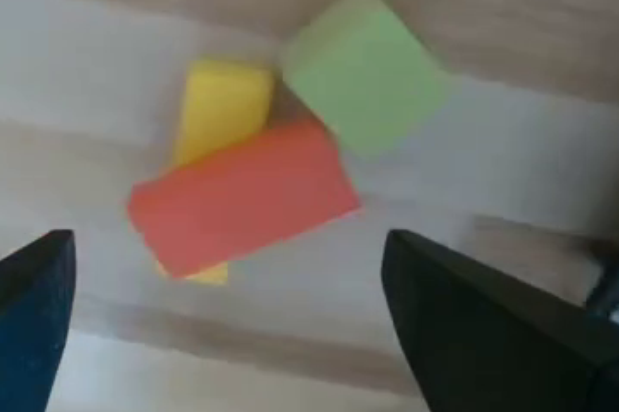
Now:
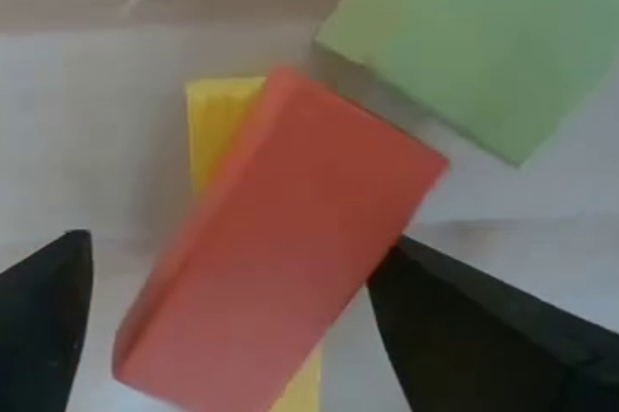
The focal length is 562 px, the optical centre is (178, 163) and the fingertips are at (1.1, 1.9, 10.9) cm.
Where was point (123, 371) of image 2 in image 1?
[132, 213]
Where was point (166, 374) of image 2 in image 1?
[158, 228]
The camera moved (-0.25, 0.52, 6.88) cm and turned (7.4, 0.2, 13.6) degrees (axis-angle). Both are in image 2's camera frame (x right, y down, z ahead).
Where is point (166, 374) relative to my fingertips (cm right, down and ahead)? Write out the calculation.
Same point in image 1: (158, 228)
Lens distortion: small
Corrected for the turn = (158, 228) rotated by (-7.4, -0.2, -13.6) degrees = (180, 306)
Disparity in y = 306 - 374 = -68 px
Pixels from centre = 306 - 163 = 143 px
Depth = (focal length * move down - pixels from centre * move ahead) / disparity = (562 * 0.52 - 143 * 6.88) / (-68) = (292.24 - 983.84) / (-68) = -691.6 / (-68) = 10.2 cm
Right of the camera = (x - centre x) * depth / focal length = (166 - 178) * 10.2 / 562 = -0.2 cm
Down from the camera = (y - centre y) * depth / focal length = (374 - 163) * 10.2 / 562 = 3.8 cm
From the fingertips = (right, down, depth) - fingertips = (-0.2, 3.8, 10.2) - (1.1, 1.9, 10.9) = (-1.3, 1.9, -0.7) cm
Would the fingertips close on that exact spot? maybe
